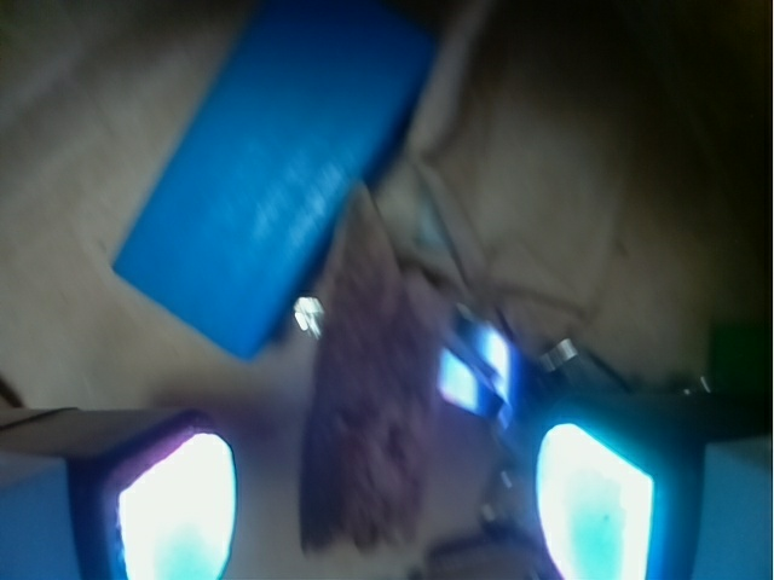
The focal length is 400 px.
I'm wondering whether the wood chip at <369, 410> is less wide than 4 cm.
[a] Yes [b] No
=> [a] Yes
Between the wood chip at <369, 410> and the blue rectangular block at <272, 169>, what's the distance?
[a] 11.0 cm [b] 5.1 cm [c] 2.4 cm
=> [b] 5.1 cm
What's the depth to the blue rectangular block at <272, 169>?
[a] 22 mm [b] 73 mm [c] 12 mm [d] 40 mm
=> [b] 73 mm
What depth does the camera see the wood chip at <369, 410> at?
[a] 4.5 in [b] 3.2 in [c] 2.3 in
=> [b] 3.2 in
